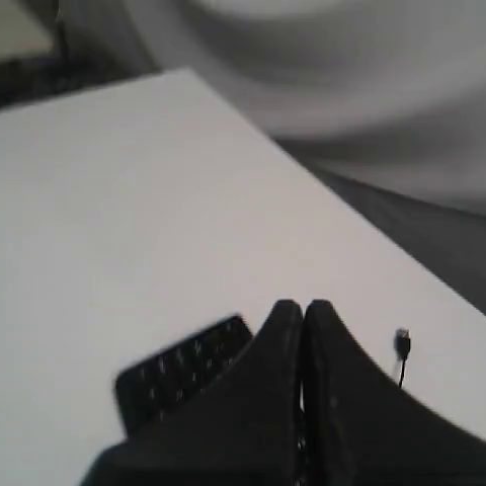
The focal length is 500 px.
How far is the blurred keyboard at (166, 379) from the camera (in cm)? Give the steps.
Real size ≈ 14.6 cm
Endpoints: (117, 407), (250, 332)
Size in pixels = sqrt((250 - 117)^2 + (407 - 332)^2) = 153 px
Depth = focal length * real size / size in pixels = 500 * 14.6 / 153 = 47.7 cm
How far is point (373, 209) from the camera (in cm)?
97.6
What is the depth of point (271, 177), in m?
0.76
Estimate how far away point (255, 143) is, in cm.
82.3
